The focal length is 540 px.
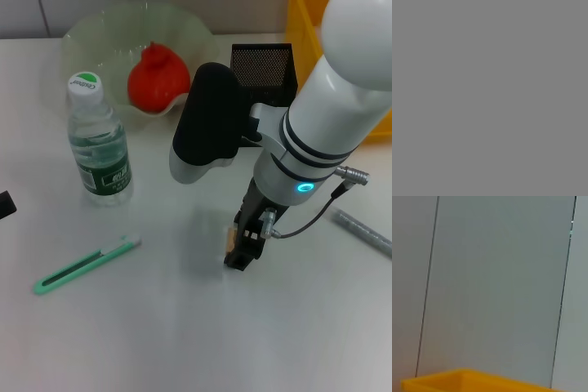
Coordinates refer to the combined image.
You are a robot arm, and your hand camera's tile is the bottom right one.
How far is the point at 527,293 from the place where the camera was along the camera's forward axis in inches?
35.31

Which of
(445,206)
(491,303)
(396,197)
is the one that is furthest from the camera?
(491,303)

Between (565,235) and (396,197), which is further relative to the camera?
(565,235)

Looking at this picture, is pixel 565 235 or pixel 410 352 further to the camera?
pixel 565 235

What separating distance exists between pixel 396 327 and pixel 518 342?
30.2 centimetres

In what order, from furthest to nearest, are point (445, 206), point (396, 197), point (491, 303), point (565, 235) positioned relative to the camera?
point (565, 235) → point (491, 303) → point (445, 206) → point (396, 197)

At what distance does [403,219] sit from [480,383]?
0.243 m

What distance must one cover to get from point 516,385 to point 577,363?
0.327 metres

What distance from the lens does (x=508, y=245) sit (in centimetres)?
82.8

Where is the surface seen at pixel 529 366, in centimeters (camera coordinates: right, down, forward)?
(7.0, 12.7, 94.5)

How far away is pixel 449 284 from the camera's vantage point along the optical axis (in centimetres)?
71.8

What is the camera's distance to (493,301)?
0.814 meters

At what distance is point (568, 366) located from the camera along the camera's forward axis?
100.9 cm

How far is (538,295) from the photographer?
3.066ft

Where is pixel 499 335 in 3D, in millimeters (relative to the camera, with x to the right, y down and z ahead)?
(14, 65, 843)

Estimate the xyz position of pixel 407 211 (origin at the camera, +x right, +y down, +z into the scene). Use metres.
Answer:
(-0.097, -0.097, 0.632)

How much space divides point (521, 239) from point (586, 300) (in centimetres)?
20.8

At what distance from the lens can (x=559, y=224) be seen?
0.959m

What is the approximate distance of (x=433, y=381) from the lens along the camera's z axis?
0.674m

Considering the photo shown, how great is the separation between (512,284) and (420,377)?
0.850 feet

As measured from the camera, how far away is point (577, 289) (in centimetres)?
99.9

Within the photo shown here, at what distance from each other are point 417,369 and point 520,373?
0.273 meters
